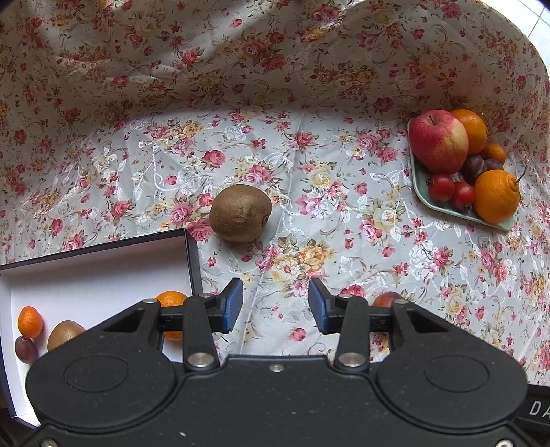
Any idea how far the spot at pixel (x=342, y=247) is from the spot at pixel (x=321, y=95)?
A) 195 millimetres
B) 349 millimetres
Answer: A
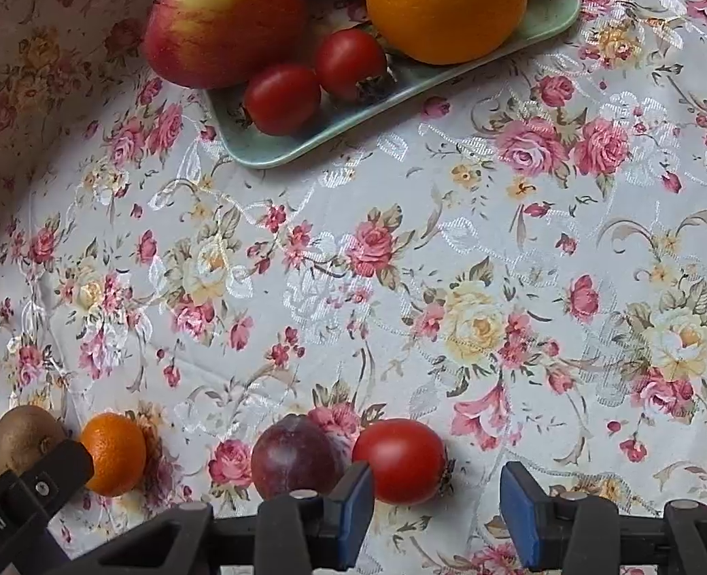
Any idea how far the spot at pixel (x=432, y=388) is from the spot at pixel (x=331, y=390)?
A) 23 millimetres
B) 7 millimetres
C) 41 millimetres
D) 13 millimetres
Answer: C
